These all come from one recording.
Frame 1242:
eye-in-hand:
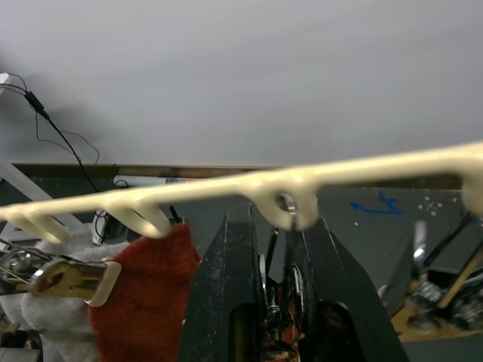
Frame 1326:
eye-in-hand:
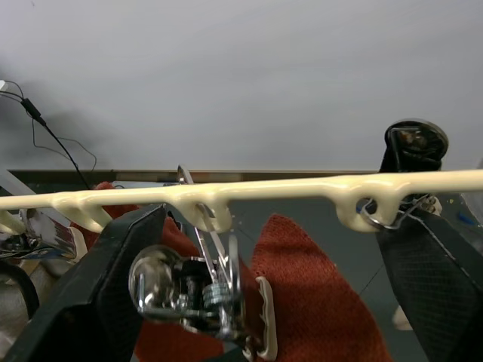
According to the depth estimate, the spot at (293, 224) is 138mm from the camera.
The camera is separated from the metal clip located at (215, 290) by 69mm.
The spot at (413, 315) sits 77mm from the camera.
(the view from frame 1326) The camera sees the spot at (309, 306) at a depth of 112mm.
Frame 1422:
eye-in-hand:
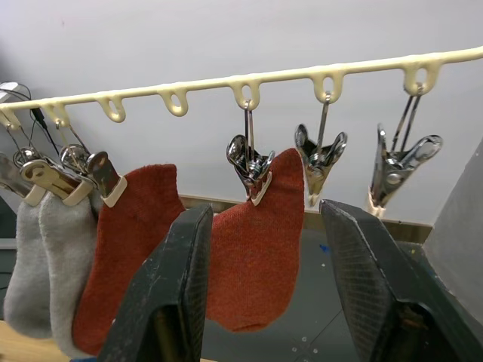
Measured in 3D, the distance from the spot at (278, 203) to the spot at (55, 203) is 148mm.
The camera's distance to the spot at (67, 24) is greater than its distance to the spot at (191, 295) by 781mm.
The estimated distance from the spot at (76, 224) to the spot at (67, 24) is 904mm.
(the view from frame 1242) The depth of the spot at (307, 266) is 70mm.
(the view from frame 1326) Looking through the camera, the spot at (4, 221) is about 112mm away.
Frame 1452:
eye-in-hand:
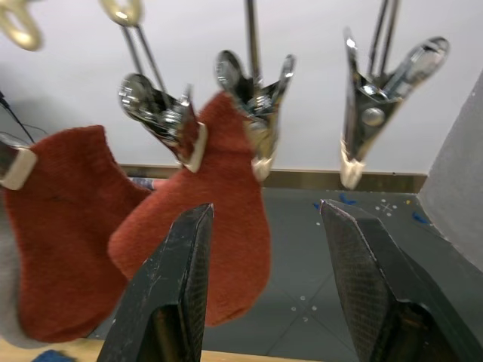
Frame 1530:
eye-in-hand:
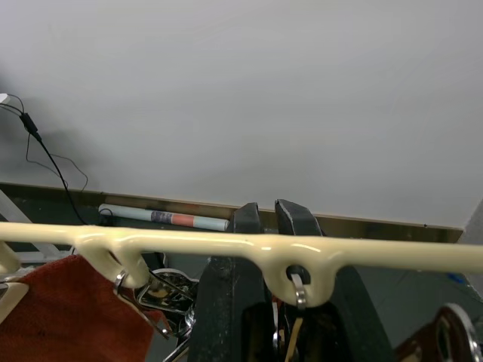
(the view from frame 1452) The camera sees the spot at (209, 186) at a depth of 179mm.
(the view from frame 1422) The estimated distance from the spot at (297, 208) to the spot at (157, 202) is 102mm.
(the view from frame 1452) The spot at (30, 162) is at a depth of 170mm.
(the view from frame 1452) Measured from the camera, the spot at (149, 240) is 172mm away.
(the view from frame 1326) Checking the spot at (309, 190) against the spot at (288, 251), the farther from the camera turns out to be the spot at (288, 251).
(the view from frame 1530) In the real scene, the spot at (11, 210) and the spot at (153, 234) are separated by 1126mm, point to point.
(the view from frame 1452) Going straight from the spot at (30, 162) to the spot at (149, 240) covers 83mm.
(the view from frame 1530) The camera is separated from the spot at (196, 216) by 1117mm.
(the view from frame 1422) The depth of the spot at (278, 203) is 197mm.
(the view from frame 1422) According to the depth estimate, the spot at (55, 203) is 193mm from the camera.
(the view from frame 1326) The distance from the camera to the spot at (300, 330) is 109mm.
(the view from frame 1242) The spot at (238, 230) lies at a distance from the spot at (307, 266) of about 19mm.
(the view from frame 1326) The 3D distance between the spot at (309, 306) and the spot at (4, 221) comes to 122mm.
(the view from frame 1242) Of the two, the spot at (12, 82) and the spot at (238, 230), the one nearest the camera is the spot at (238, 230).
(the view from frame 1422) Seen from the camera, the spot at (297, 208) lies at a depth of 199mm.
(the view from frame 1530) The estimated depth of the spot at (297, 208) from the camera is 88mm.
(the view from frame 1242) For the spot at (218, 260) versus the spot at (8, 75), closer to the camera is the spot at (218, 260).
